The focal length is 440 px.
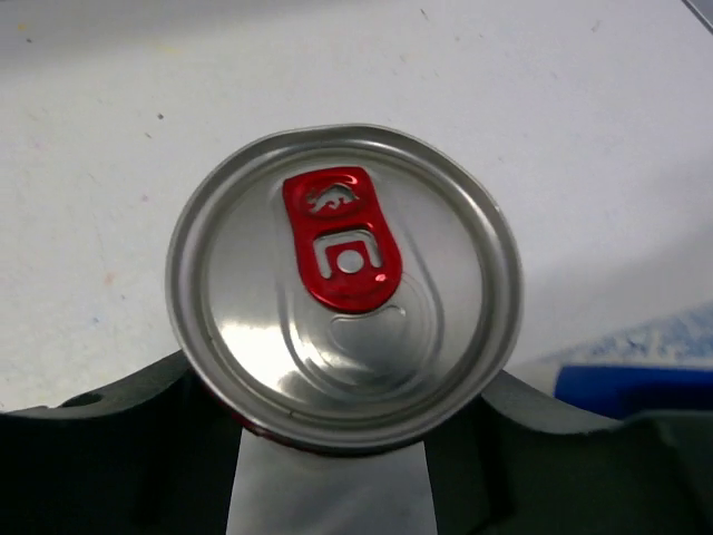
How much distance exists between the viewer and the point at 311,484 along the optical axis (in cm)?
17.1

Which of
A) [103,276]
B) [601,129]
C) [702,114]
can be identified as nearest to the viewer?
[103,276]

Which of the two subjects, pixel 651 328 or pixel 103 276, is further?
pixel 651 328

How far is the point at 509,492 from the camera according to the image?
6.3 centimetres

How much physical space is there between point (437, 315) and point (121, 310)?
146 mm

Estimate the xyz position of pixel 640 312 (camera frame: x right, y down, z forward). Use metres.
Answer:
(0.160, 0.024, 0.242)

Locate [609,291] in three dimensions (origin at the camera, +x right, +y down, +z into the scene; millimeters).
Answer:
(144, 12, 244)

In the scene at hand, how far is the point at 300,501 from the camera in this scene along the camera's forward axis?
168mm

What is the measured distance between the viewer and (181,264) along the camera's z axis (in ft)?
0.295

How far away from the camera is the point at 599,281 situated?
9.63 inches

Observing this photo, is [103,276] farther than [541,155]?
No

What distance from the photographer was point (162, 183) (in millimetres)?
206

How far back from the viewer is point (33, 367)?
16.5cm

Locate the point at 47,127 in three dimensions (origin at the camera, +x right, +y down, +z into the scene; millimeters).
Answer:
(-145, -67, 204)

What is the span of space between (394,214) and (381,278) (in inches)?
0.67

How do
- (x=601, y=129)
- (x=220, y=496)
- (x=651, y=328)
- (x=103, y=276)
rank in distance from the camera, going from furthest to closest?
(x=601, y=129), (x=651, y=328), (x=103, y=276), (x=220, y=496)

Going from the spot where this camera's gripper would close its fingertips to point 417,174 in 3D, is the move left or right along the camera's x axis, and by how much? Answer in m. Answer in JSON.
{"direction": "right", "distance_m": 0.021}

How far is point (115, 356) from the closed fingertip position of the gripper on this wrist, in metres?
0.094

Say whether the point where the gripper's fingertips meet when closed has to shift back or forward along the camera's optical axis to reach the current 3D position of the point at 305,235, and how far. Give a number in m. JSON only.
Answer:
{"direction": "back", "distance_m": 0.057}

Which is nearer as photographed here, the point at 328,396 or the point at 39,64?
the point at 328,396

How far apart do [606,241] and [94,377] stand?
0.896 ft

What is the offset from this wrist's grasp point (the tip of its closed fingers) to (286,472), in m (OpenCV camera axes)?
(-0.021, 0.062, 0.021)

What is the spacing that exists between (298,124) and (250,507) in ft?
0.606

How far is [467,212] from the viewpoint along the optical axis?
0.101m

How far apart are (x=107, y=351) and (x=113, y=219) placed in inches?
2.37

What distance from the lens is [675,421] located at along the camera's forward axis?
3.5cm
